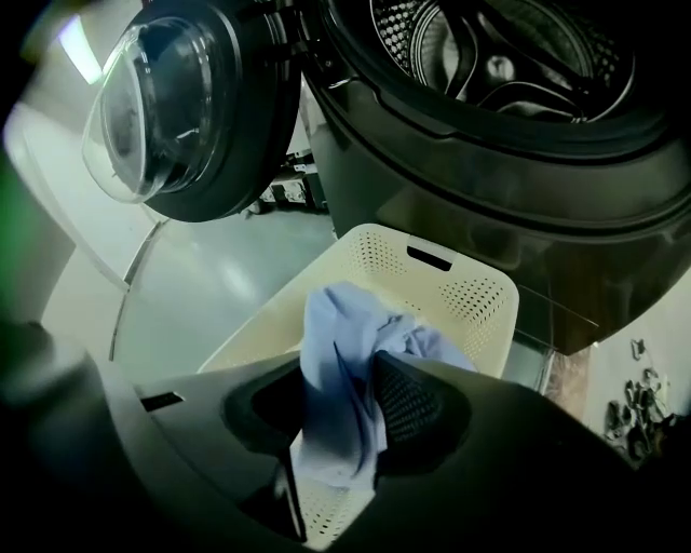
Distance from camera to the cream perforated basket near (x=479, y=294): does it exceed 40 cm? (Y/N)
N
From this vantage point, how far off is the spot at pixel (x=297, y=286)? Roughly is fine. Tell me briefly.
22 cm.
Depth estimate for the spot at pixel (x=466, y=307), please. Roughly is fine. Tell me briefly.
20 cm, roughly.
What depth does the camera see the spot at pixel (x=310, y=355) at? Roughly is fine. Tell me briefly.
8 cm from the camera.
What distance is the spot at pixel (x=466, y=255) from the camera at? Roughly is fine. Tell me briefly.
Roughly 19 cm from the viewpoint.
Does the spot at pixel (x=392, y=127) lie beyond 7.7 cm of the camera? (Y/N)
Y
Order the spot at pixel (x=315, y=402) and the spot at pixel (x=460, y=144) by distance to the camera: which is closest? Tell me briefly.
The spot at pixel (x=315, y=402) sits closer.
